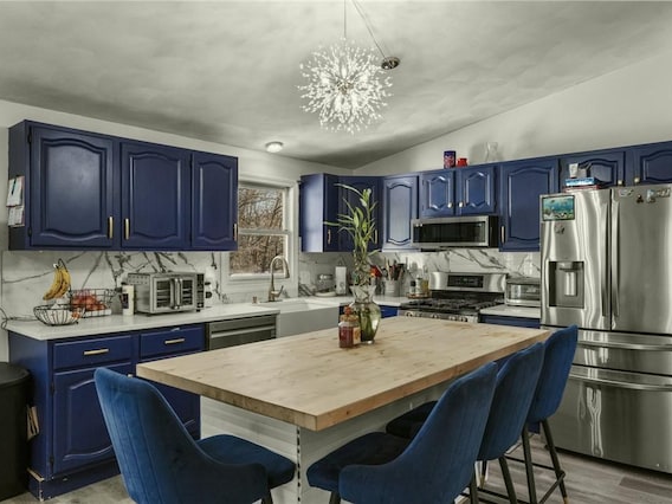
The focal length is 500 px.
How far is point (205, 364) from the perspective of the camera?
1978mm

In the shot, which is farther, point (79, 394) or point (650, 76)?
point (650, 76)

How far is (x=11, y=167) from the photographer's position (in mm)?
3272

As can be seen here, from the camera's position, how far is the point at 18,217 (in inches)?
124

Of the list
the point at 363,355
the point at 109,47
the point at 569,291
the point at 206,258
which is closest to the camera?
the point at 363,355

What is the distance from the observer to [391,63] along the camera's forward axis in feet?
11.6

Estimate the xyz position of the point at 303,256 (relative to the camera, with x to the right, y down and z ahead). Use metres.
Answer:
(-0.34, 0.04, 5.34)

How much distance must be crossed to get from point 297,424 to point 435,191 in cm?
382

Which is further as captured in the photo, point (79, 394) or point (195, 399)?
point (195, 399)

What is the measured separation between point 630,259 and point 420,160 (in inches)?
103

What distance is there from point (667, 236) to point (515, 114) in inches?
81.2

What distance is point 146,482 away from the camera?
144 cm

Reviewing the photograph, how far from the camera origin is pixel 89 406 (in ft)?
10.1

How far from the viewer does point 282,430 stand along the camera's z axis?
1.77m

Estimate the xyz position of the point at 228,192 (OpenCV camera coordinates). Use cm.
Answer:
(-90, -50, 425)

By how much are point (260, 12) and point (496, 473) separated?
3.09 metres

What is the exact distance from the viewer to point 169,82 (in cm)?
337

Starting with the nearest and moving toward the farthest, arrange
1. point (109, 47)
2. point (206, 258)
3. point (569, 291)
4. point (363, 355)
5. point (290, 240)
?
point (363, 355) → point (109, 47) → point (569, 291) → point (206, 258) → point (290, 240)

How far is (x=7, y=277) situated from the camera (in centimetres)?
331

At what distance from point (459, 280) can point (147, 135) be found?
10.2 feet

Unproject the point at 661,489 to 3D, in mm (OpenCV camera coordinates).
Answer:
(1936, 1408, 2947)

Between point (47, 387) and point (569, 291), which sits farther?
point (569, 291)

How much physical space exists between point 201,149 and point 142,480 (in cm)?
344
